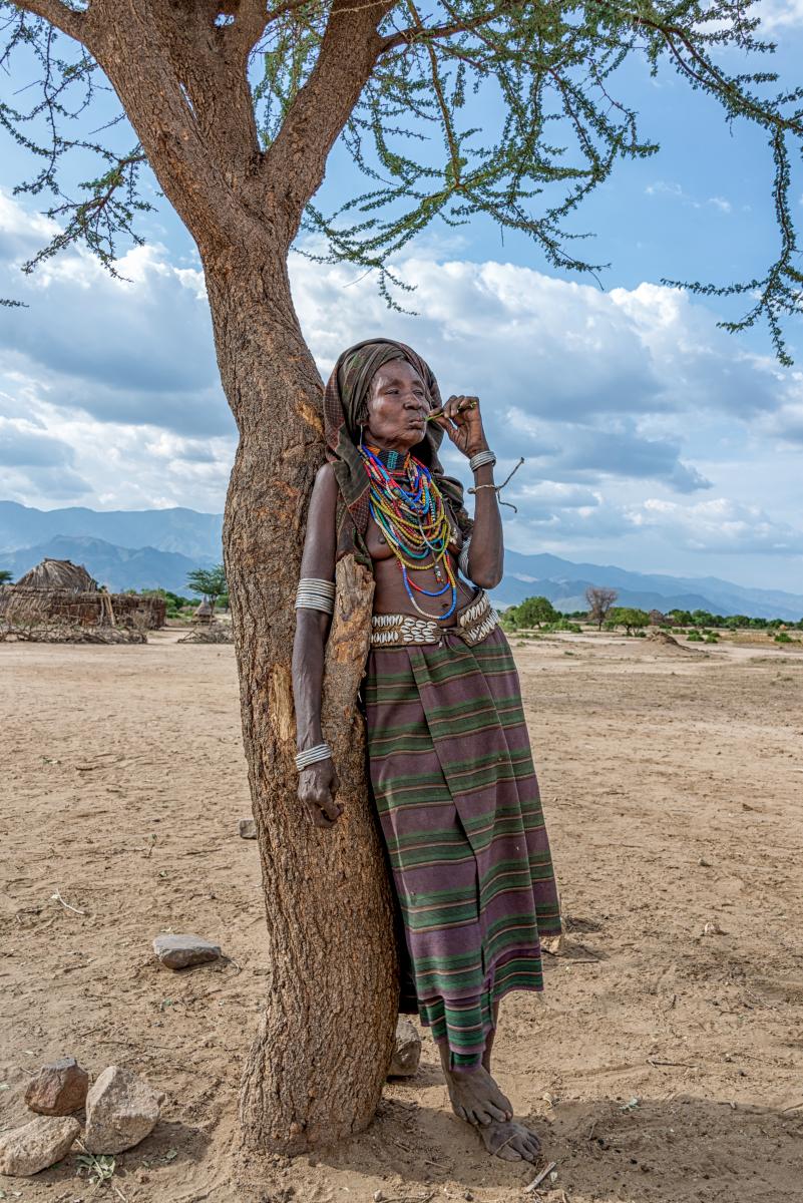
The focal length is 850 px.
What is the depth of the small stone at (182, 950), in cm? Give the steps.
Edges: (153, 952), (221, 953)
Actual size ~ 31.4 cm
Size in pixels = sqrt((221 - 153)**2 + (953 - 952)**2) = 68 px
Distance = focal length * actual size / size in pixels = 850 * 31.4 / 68 = 392.5 cm
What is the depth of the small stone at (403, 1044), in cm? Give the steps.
Edges: (403, 1016), (392, 1081)
Actual size ~ 24.2 cm
Size in pixels = sqrt((403 - 392)**2 + (1081 - 1016)**2) = 66 px
Distance = focal length * actual size / size in pixels = 850 * 24.2 / 66 = 311.7 cm
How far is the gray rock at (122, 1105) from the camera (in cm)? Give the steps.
Edges: (115, 1066), (115, 1154)
Actual size ~ 27.8 cm
Size in pixels = 1154 - 1066 = 88 px
Distance = focal length * actual size / size in pixels = 850 * 27.8 / 88 = 268.5 cm
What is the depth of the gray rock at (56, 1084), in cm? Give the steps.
Edges: (25, 1088), (89, 1087)
Actual size ~ 20.8 cm
Size in pixels = sqrt((89 - 25)**2 + (1088 - 1087)**2) = 64 px
Distance = focal length * actual size / size in pixels = 850 * 20.8 / 64 = 276.2 cm
